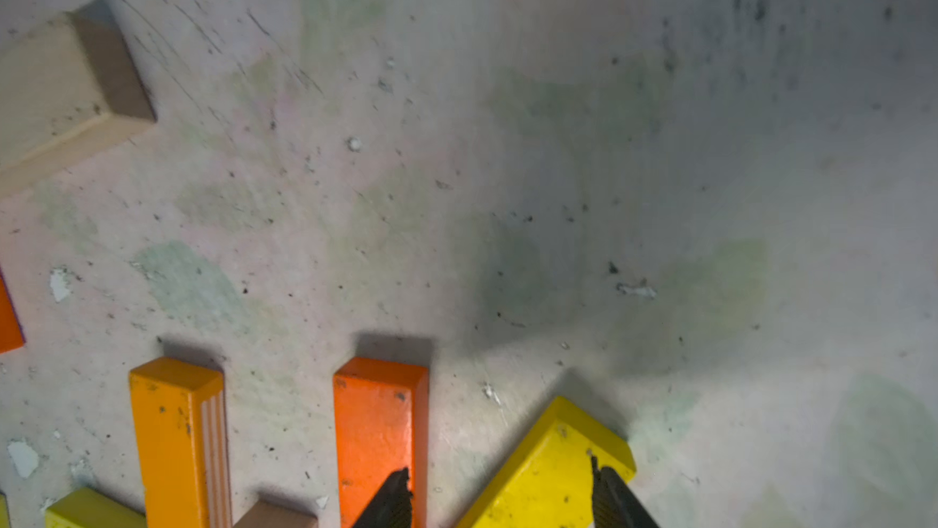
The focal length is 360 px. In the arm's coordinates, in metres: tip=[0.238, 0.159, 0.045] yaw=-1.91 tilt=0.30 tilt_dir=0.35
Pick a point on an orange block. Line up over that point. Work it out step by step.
Orange block: at (378, 423)
Going straight down, the gripper lands at: (512, 411)
Offset right in the picture ≈ -0.042 m
Offset up in the picture ≈ 0.000 m
Picture right, in the arm's axes = (cos(yaw), sin(yaw)) = (cos(-1.91), sin(-1.91)) = (-0.333, -0.943)
Picture up, in the arm's axes = (-sin(yaw), cos(yaw)) = (0.943, -0.333)
Move = offset right · picture right + offset up · picture up = -0.042 · (-0.333, -0.943) + 0.000 · (0.943, -0.333) = (0.014, 0.040) m
Goal = tip + move = (0.238, 0.159) + (0.014, 0.040) = (0.252, 0.199) m
Distance to move = √(0.014² + 0.040²) = 0.042 m
Lined up already (within 0.02 m)? 0.042 ≥ 0.02, so no
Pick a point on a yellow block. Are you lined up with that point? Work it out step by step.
Yellow block: at (531, 502)
Going straight down, the gripper lands at: (512, 411)
Offset right in the picture ≈ 0.009 m
Offset up in the picture ≈ -0.021 m
Picture right, in the arm's axes = (cos(yaw), sin(yaw)) = (cos(-1.91), sin(-1.91)) = (-0.333, -0.943)
Picture up, in the arm's axes = (-sin(yaw), cos(yaw)) = (0.943, -0.333)
Move = offset right · picture right + offset up · picture up = 0.009 · (-0.333, -0.943) + (-0.021) · (0.943, -0.333) = (-0.023, -0.001) m
Goal = tip + move = (0.238, 0.159) + (-0.023, -0.001) = (0.215, 0.158) m
Distance to move = √((-0.023)² + (-0.001)²) = 0.023 m
Lined up (within 0.02 m)? 0.023 ≥ 0.02, so no
